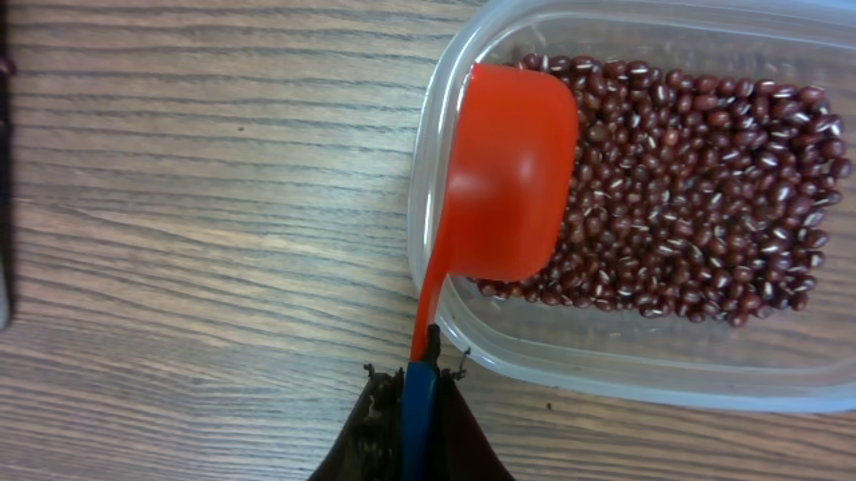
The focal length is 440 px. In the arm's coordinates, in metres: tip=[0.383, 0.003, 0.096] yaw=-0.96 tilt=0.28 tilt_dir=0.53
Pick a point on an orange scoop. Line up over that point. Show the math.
Orange scoop: pixel (515, 132)
Going straight down, the gripper lands at: (420, 284)
Gap right in the picture ~ 0.023 m
Gap up in the picture ~ 0.059 m
Picture right, in the arm's axes = (cos(yaw), sin(yaw)) = (cos(-0.96), sin(-0.96)) = (0.574, -0.819)
Picture up, in the arm's axes = (-sin(yaw), cos(yaw)) = (0.819, 0.574)
Move = gap right * picture right + gap up * picture up = 0.023 * (0.574, -0.819) + 0.059 * (0.819, 0.574) = (0.062, 0.015) m
Target = tip + move = (0.383, 0.003) + (0.062, 0.015) = (0.445, 0.018) m
Distance to move = sqrt(0.062**2 + 0.015**2) = 0.064 m
Lined up before the move (within 0.02 m)? 0.064 >= 0.02, so no
